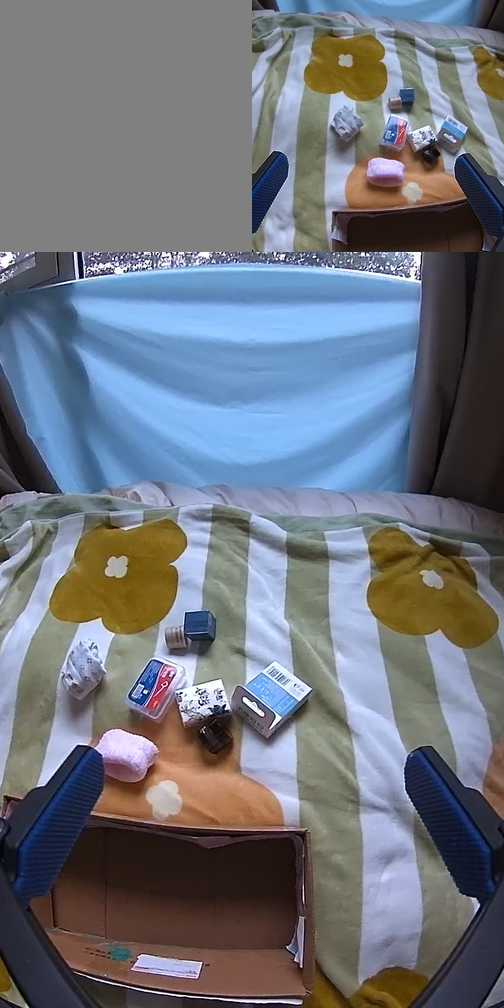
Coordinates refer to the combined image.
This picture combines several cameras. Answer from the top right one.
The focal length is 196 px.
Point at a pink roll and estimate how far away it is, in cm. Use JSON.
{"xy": [385, 172], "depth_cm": 41.5}
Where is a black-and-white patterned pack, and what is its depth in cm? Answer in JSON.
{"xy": [422, 138], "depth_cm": 47.6}
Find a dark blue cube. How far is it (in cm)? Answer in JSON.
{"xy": [406, 95], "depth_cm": 55.2}
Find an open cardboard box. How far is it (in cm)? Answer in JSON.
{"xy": [404, 251], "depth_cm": 34.7}
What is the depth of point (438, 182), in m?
0.433
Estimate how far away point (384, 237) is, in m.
0.365
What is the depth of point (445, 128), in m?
0.478
